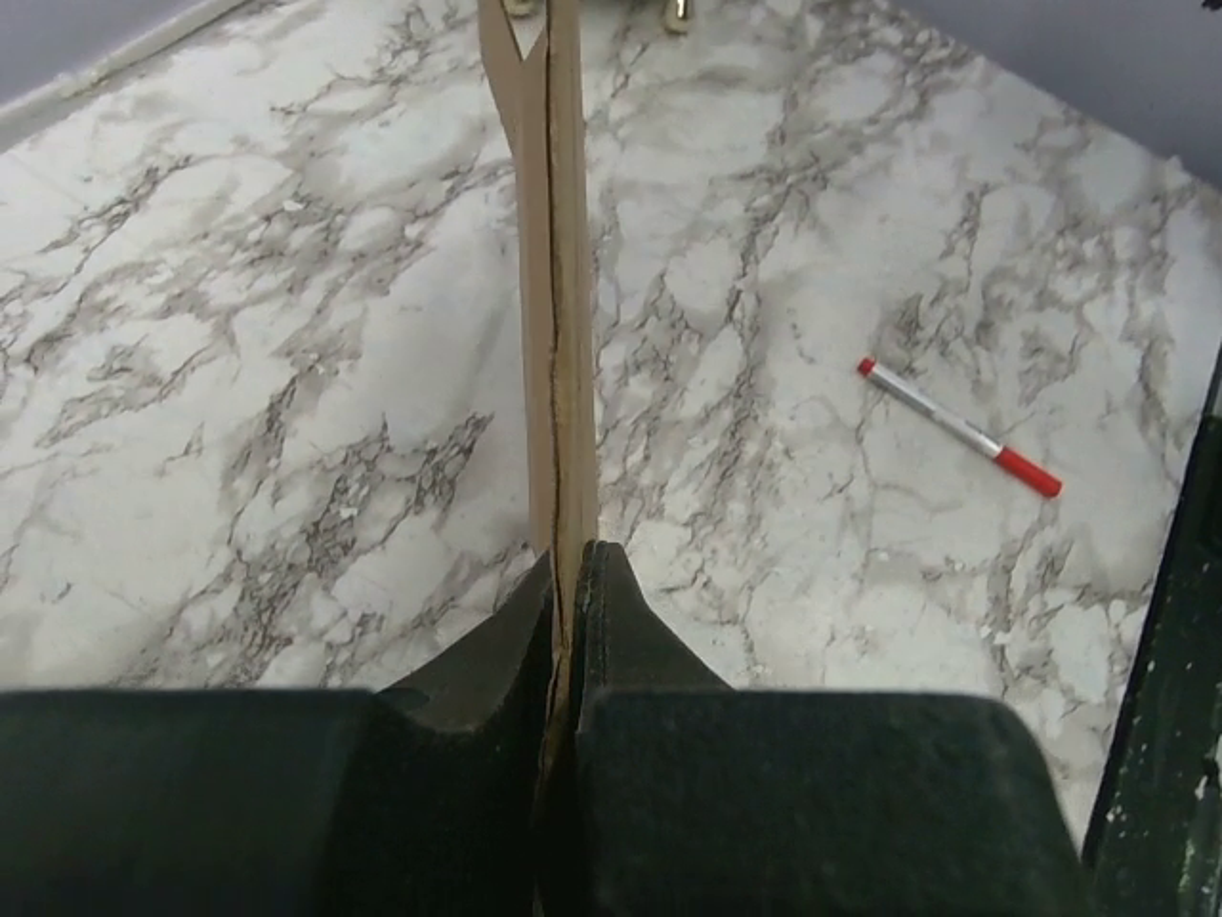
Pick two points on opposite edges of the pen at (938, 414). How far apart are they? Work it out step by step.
Physical size ≈ 14.3 cm
Edges: (858, 363), (1059, 492)
Size in the image = sqrt((1059 - 858)^2 + (492 - 363)^2) = 239 px
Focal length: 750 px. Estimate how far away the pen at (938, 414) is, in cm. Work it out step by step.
Depth = focal length * physical size / size in the image = 750 * 14.3 / 239 = 44.9 cm
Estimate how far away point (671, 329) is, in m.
0.460
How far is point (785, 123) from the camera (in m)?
0.561
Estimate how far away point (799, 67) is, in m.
0.594
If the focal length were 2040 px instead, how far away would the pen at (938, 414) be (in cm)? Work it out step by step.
Depth = focal length * physical size / size in the image = 2040 * 14.3 / 239 = 122.1 cm
